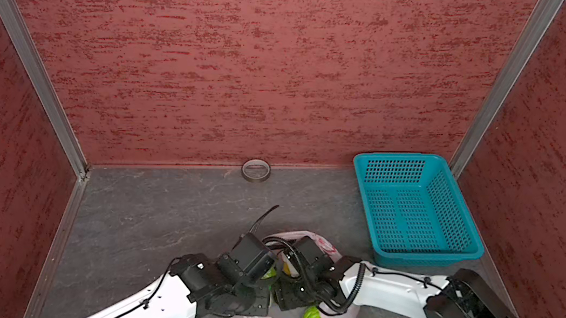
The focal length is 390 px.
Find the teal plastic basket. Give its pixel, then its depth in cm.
(417, 214), 113.0 cm
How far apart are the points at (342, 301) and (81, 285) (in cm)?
65.5
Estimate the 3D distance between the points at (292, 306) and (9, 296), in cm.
65.9
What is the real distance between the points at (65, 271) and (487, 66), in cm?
121.1
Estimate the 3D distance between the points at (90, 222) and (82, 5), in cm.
55.2
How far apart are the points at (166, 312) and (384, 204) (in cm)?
84.1
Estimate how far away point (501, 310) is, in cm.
50.7
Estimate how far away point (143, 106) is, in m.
1.099
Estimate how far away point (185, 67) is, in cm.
99.9
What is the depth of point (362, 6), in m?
0.879
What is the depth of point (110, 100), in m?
1.083
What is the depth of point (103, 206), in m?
1.139
